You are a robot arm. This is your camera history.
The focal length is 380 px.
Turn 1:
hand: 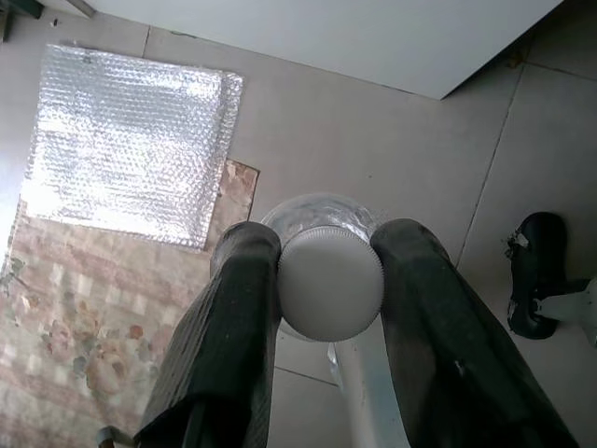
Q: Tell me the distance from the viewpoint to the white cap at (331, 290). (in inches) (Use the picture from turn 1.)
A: 3.4 inches
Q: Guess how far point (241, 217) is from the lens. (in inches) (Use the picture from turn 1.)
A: 24.7 inches
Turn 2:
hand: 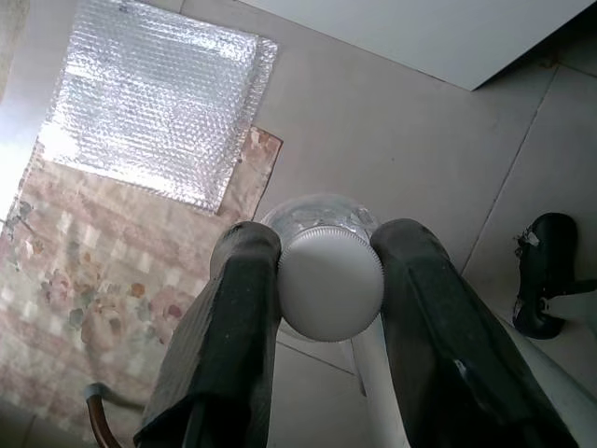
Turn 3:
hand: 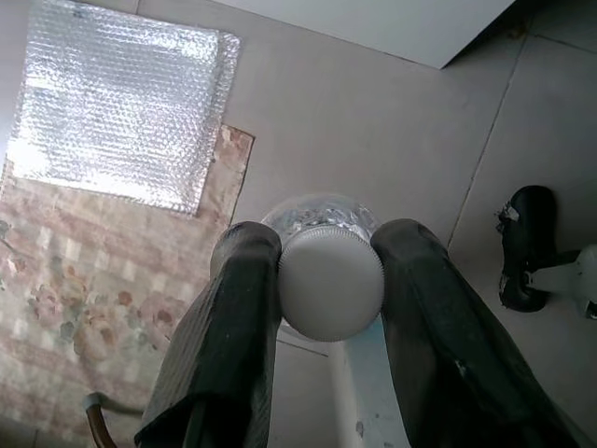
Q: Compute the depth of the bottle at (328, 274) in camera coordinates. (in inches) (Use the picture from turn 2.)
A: 3.4 inches
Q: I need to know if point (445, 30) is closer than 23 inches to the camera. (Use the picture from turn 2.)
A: yes
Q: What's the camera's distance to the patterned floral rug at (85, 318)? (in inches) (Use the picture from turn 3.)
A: 26.7 inches
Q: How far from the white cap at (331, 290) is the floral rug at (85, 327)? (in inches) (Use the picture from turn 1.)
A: 28.8 inches
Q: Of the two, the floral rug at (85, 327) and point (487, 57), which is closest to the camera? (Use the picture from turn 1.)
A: point (487, 57)
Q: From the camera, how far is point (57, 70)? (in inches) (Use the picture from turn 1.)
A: 24.0 inches
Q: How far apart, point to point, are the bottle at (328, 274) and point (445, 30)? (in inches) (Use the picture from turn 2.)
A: 18.2 inches
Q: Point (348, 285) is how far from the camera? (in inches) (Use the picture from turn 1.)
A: 3.4 inches
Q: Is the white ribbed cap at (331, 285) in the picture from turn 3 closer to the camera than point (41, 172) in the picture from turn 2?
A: yes
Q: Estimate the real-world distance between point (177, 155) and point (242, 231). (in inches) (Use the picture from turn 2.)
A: 22.5 inches
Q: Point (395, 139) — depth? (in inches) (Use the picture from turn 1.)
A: 23.7 inches
